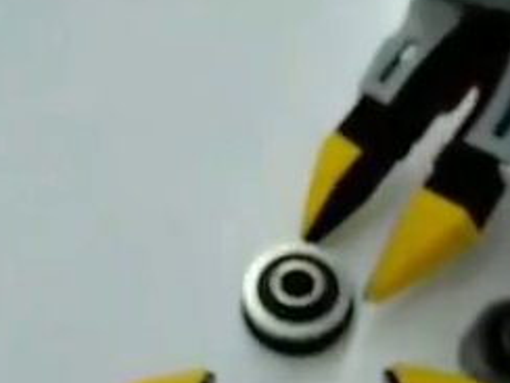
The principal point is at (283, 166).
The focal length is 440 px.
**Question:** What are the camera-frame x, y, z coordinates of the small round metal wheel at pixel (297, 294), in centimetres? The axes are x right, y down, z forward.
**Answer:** (0.2, 4.8, 16.1)

